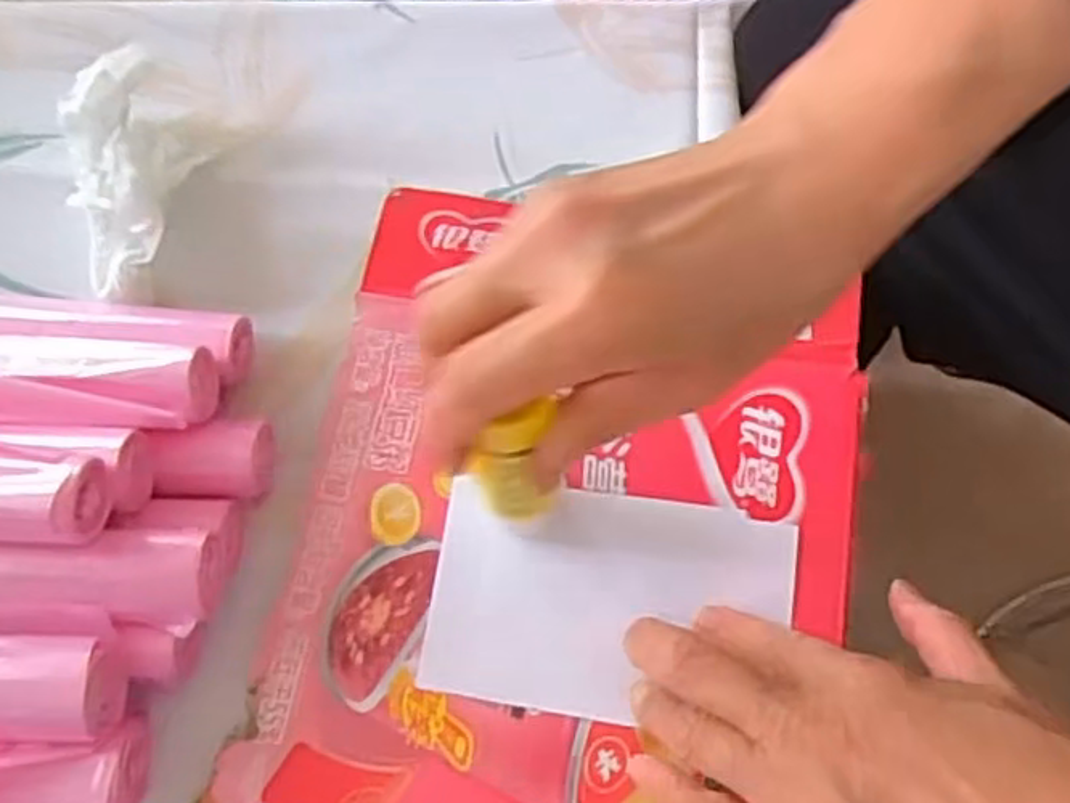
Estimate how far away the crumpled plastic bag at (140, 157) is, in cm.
41.9
